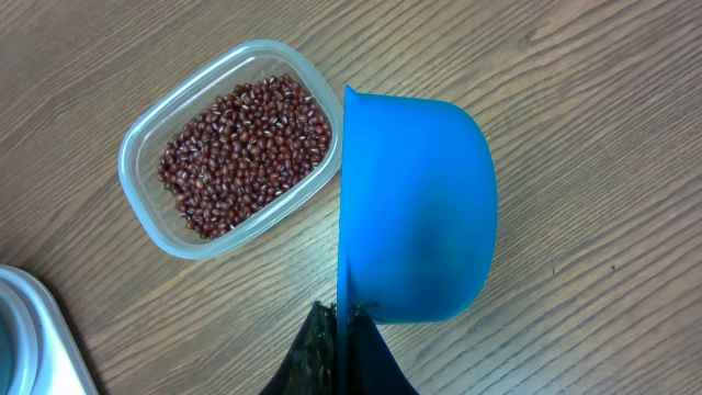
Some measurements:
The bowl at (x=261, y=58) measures 6 inches across.
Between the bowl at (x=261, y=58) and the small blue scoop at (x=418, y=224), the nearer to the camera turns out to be the small blue scoop.
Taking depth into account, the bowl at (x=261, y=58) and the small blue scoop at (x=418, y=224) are 8 inches apart.
